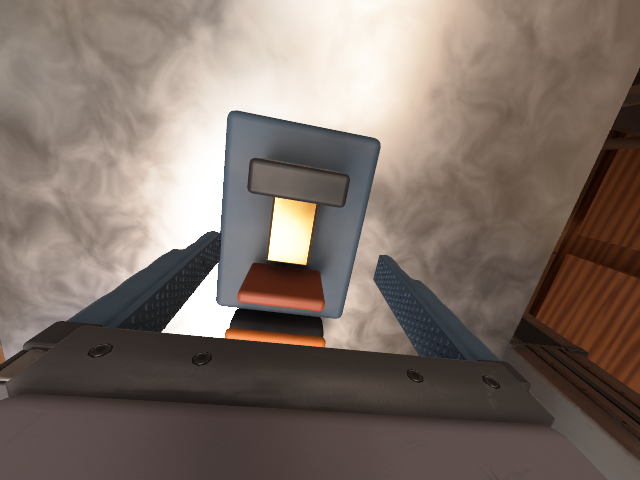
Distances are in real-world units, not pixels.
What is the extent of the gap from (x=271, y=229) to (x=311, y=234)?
4.5cm

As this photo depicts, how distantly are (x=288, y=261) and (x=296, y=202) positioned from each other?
2.75 inches

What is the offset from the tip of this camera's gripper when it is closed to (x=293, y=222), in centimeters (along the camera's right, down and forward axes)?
(-1.4, -3.4, 7.1)

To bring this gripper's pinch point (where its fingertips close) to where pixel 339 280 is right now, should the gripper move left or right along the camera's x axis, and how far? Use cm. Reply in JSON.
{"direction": "right", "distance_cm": 4.2}

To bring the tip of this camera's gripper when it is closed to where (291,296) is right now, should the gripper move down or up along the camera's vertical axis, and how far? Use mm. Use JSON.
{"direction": "down", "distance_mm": 44}

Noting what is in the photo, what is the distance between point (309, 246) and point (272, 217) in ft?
0.174

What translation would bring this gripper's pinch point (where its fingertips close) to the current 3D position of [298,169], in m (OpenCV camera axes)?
(-0.003, -0.075, 0.009)

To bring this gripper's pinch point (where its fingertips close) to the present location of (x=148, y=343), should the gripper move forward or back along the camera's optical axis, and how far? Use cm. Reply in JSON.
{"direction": "back", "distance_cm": 14.1}

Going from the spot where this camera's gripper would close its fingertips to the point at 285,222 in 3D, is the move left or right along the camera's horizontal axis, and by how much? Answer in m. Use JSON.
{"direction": "left", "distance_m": 0.023}

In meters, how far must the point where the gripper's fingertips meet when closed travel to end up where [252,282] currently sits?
0.090

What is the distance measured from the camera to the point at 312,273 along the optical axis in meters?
0.317

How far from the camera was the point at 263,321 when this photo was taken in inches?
13.61

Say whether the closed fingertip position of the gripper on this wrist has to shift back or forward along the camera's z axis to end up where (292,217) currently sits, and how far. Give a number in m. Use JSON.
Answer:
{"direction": "forward", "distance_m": 0.070}

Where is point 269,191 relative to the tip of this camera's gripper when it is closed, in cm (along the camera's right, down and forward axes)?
(-2.9, -5.7, 1.3)

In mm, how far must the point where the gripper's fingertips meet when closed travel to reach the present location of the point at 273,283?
84

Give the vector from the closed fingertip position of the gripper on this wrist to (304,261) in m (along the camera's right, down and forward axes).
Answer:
(-0.003, 0.011, 0.086)

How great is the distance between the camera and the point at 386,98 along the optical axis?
0.303 m

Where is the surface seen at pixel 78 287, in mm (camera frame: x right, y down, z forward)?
(-337, 66, 349)

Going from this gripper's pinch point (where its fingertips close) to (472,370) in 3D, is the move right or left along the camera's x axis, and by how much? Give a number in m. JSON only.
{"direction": "right", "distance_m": 0.063}

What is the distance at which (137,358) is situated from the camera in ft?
0.201
